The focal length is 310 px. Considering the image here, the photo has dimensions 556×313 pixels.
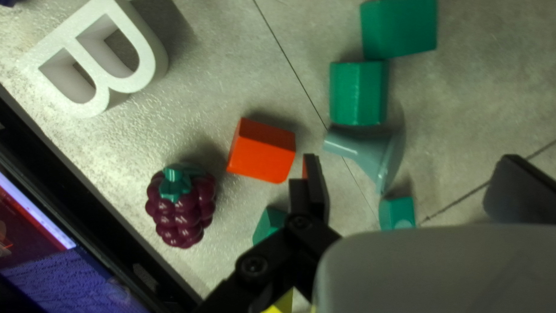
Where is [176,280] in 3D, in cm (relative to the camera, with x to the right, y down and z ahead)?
(-8.8, 10.7, 26.6)

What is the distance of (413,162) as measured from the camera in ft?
0.862

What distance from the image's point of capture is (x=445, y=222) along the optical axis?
287mm

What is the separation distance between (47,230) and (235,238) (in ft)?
0.455

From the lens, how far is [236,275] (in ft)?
0.311

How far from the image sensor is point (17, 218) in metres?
0.231

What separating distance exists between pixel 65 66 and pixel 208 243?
0.532 ft

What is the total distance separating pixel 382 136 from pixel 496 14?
0.423ft

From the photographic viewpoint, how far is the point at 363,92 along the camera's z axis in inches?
7.86

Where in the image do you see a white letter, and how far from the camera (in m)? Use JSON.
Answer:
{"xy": [95, 55], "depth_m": 0.174}

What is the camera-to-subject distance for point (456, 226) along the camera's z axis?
0.083 meters

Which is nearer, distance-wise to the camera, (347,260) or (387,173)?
(347,260)

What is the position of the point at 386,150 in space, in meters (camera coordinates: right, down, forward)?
(0.075, -0.004, 0.214)

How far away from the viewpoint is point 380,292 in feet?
0.220

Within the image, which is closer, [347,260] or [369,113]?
[347,260]

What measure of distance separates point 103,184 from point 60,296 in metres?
0.153

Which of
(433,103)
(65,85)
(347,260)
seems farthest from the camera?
(433,103)

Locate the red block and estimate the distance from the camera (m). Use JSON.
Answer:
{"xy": [261, 152], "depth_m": 0.203}

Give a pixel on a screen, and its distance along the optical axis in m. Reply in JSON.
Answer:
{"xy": [58, 272], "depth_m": 0.264}

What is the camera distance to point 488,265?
0.071 metres
